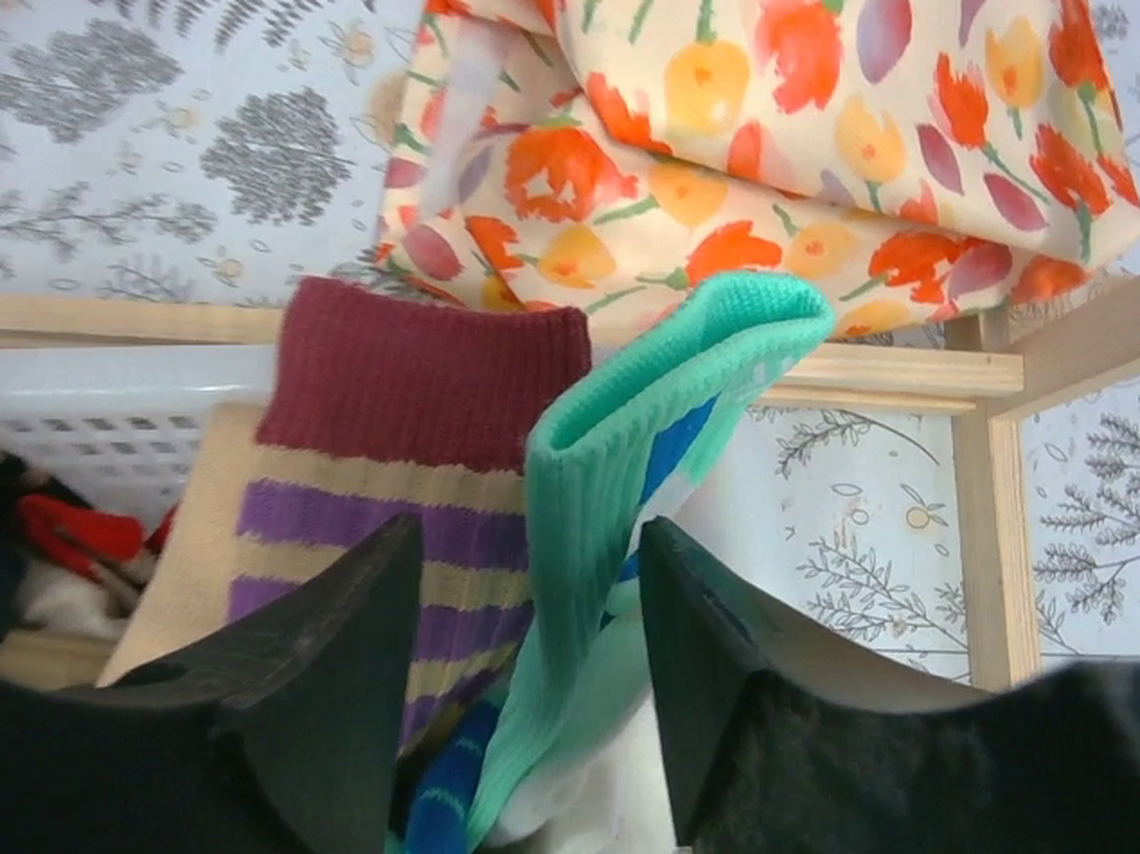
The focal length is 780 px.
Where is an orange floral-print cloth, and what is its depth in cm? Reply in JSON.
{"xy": [867, 144], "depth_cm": 25.4}
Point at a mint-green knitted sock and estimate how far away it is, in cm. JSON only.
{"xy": [630, 435], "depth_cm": 11.5}
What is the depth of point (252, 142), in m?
0.317
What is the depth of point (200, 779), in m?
0.052
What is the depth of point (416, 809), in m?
0.164
